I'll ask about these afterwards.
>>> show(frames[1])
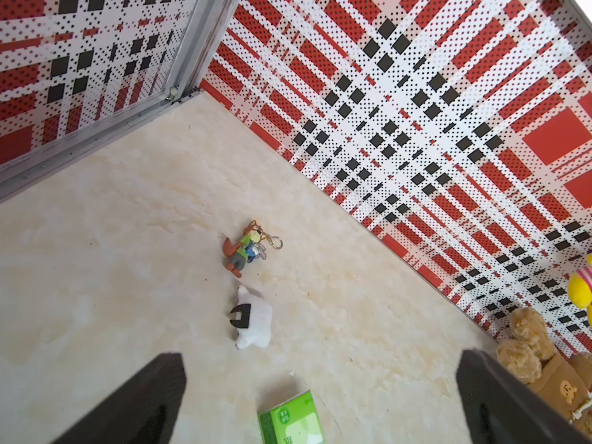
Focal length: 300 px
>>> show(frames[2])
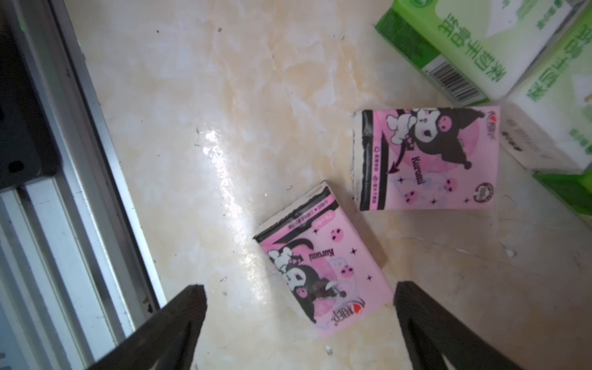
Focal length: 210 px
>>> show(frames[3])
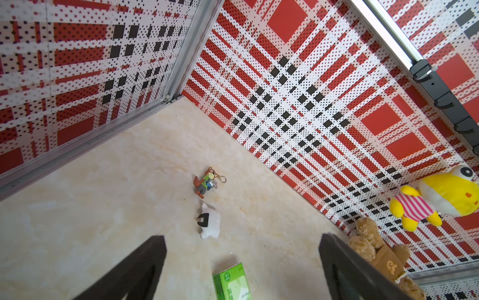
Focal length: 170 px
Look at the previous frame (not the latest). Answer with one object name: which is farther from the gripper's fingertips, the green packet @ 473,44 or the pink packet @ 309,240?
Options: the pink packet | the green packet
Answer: the green packet
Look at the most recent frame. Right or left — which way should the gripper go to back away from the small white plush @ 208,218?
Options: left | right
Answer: right
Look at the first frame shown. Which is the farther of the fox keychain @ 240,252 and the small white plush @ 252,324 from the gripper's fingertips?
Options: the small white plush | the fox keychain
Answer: the fox keychain
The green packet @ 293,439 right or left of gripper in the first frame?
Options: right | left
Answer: left
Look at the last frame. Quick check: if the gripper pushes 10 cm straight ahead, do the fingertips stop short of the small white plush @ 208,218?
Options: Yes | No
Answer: Yes
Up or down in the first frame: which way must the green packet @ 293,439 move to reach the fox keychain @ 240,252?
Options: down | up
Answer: up
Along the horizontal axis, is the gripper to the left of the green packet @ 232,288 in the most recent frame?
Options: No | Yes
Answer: No
